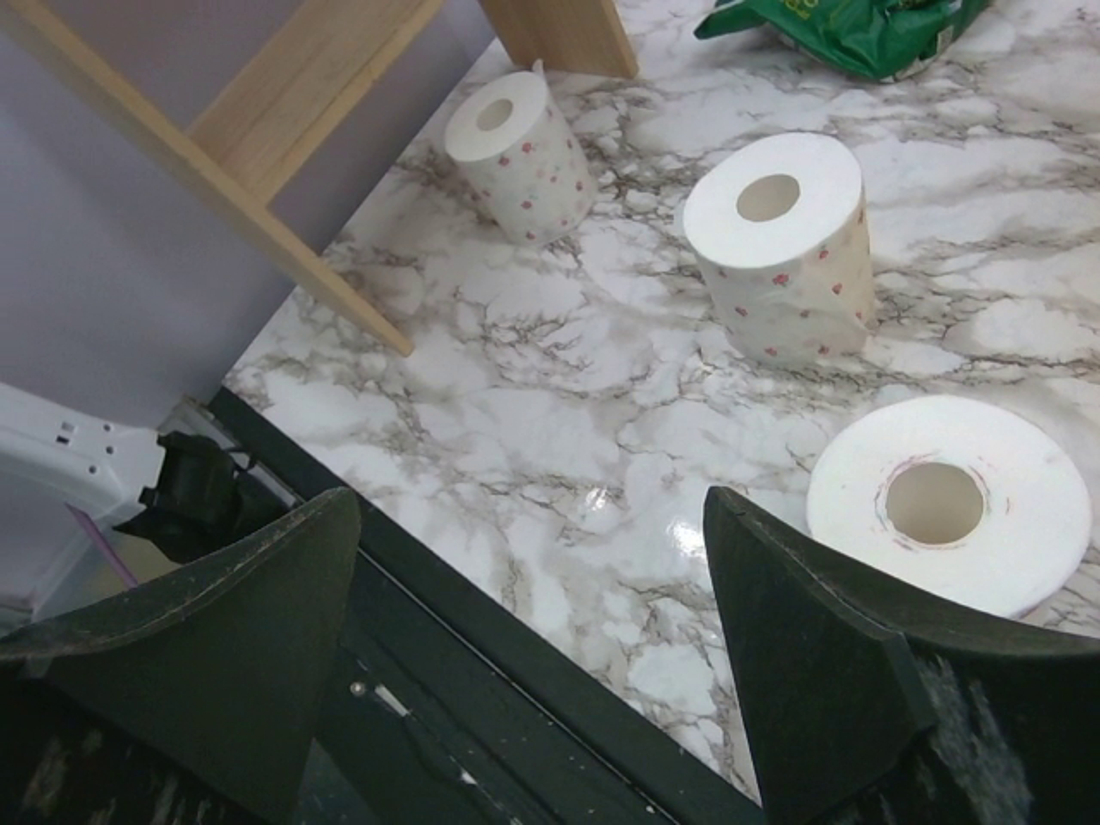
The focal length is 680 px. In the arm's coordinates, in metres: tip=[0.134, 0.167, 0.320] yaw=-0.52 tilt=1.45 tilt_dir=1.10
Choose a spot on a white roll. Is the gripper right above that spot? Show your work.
White roll: pixel (777, 215)
Spot straight below the gripper: (776, 711)
Offset right in the image ≈ 0.070 m
Offset up in the image ≈ 0.276 m
Image right, in the arm's axes = (cos(yaw), sin(yaw)) = (cos(-0.52), sin(-0.52)) = (0.868, -0.497)
Image up, in the arm's axes = (-sin(yaw), cos(yaw)) = (0.497, 0.868)
Move = offset right * image right + offset up * image up = 0.070 * (0.868, -0.497) + 0.276 * (0.497, 0.868) = (0.198, 0.205) m
Goal = tip + move = (0.134, 0.167) + (0.198, 0.205) = (0.332, 0.372) m
Length of the move = sqrt(0.198^2 + 0.205^2) = 0.285 m
Lined up (within 0.02 m)? 0.285 >= 0.02, so no
